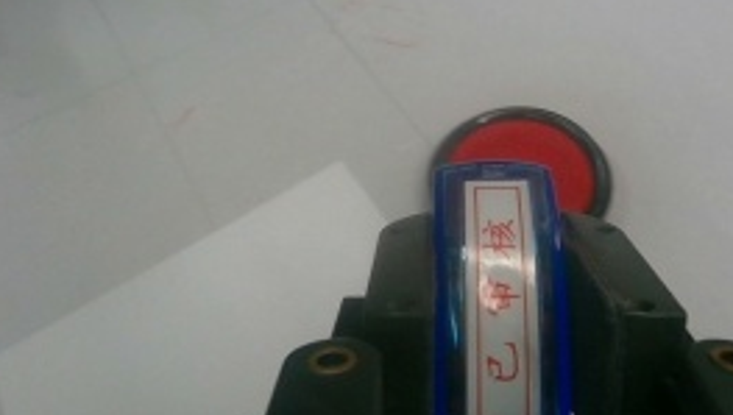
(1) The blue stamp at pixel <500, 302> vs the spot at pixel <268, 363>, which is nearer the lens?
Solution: The blue stamp at pixel <500, 302>
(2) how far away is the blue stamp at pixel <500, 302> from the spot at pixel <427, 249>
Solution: 14 mm
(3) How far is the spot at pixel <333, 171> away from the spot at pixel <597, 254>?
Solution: 175 mm
